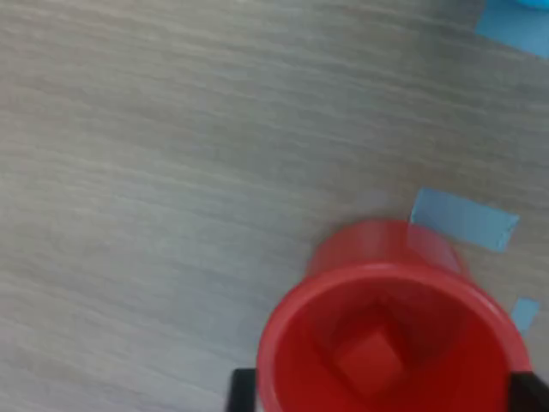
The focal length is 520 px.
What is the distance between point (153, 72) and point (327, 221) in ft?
0.350

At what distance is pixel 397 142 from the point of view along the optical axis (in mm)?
233

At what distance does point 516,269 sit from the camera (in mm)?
240

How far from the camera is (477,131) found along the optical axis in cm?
22.5

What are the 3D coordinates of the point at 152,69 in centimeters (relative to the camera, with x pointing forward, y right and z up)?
(24.4, -5.6, 6.4)

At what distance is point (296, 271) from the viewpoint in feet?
0.856

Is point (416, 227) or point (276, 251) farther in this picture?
point (276, 251)

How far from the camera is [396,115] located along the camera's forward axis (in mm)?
229

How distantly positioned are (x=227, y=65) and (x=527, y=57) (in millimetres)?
125

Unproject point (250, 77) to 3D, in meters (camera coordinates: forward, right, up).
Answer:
(0.236, -0.010, 0.058)

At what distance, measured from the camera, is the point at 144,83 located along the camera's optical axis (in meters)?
0.246

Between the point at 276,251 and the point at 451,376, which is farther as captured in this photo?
the point at 276,251

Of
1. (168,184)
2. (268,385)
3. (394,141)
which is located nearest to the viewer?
(268,385)

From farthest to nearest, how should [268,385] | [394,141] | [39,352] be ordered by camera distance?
[39,352] > [394,141] > [268,385]

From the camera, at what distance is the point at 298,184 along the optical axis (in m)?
0.247

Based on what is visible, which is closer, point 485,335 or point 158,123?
point 485,335

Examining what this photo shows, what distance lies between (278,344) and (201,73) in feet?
0.414

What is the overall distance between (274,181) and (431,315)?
9.8cm

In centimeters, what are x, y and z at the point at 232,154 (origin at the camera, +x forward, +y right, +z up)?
(24.9, -2.0, 2.5)

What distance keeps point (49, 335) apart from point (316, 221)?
0.557 ft

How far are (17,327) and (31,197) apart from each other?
8.1 cm

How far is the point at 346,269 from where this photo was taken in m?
0.176

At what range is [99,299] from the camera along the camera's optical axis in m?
0.288
